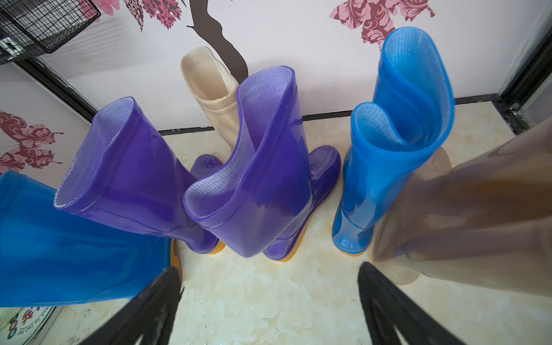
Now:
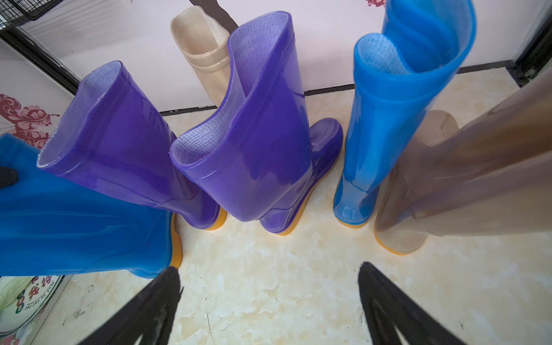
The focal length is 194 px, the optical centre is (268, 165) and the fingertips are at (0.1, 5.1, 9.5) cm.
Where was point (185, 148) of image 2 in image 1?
[196, 194]
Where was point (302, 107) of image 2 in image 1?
[301, 137]
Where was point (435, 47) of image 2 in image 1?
[422, 114]
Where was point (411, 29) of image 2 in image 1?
[401, 94]
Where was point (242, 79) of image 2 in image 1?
[250, 129]
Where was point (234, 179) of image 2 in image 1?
[242, 223]
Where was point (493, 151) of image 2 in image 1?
[480, 197]
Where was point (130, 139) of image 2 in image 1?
[140, 173]
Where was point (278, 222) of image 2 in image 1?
[279, 249]
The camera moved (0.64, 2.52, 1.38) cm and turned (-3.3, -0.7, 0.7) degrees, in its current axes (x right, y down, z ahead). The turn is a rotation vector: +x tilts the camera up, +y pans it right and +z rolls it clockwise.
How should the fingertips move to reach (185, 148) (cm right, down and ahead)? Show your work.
Same point in image 1: (196, 194)
Lens distortion: small
Corrected for the turn = (196, 194) rotated by (3.3, 0.7, -0.7) degrees = (199, 183)
Shift in y = 183 - 148 = 35 px
Pixels from centre = 183 - 165 = 18 px
Depth = (focal length × move down - pixels from centre × move ahead) / shift = (194 × 2.52 - 18 × 1.38) / 35 = (488.88 - 24.84) / 35 = 464.04 / 35 = 13.3 cm
Right of the camera = (x - centre x) × depth / focal length = (185 - 268) × 13.3 / 194 = -5.7 cm
Down from the camera = (y - centre y) × depth / focal length = (148 - 165) × 13.3 / 194 = -1.2 cm
Offset = (right, down, depth) - fingertips = (-5.7, -1.2, 13.3) - (0.1, 5.1, 9.5) = (-5.8, -6.3, 3.8) cm
Between the fingers? no
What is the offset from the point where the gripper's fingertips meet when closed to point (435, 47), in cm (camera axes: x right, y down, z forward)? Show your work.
Same point in image 1: (422, 114)
Lens distortion: small
Corrected for the turn = (422, 114) rotated by (3.3, 0.7, -0.7) degrees = (428, 99)
Shift in y = 99 - 47 = 52 px
Pixels from centre = 99 - 165 = -66 px
Depth = (focal length × move down - pixels from centre × move ahead) / shift = (194 × 2.52 - (-66) × 1.38) / 52 = (488.88 - (-91.08)) / 52 = 579.96 / 52 = 11.2 cm
Right of the camera ≈ 9.7 cm
Down from the camera ≈ -6.4 cm
Offset = (right, down, depth) - fingertips = (9.7, -6.4, 11.2) - (0.1, 5.1, 9.5) = (9.6, -11.5, 1.7) cm
Between the fingers? no
